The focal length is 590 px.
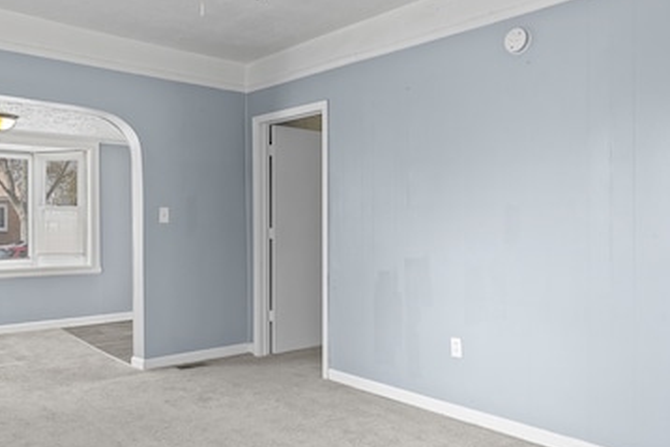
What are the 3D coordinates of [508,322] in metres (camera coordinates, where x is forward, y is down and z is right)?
(3.47, 0.57, 0.98)

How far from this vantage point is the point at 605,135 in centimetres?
308

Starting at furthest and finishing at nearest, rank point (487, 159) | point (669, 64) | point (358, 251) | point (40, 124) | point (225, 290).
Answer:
point (40, 124) → point (225, 290) → point (358, 251) → point (487, 159) → point (669, 64)

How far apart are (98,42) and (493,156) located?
9.99 ft

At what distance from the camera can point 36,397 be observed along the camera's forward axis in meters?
3.92

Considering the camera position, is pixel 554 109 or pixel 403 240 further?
pixel 403 240

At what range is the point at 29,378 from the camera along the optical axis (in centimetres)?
442

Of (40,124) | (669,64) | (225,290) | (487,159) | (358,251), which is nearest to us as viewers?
(669,64)

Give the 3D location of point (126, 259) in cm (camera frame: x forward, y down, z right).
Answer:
(735, 46, -271)

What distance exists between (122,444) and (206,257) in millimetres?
2205

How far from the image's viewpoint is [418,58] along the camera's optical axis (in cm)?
396

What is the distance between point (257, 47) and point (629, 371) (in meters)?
3.55

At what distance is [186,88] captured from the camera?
16.3 feet

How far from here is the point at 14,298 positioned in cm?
640

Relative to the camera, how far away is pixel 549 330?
3.30 m

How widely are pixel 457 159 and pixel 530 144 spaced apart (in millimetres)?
484

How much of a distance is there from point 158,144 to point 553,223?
3.14m

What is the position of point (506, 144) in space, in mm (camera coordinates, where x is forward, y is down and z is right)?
(3491, -454, 975)

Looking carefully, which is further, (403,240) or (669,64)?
(403,240)

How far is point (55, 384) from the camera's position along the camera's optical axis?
4.27 metres

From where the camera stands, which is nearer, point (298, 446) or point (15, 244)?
point (298, 446)

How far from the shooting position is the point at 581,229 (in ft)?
10.4

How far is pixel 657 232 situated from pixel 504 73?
1.22 meters
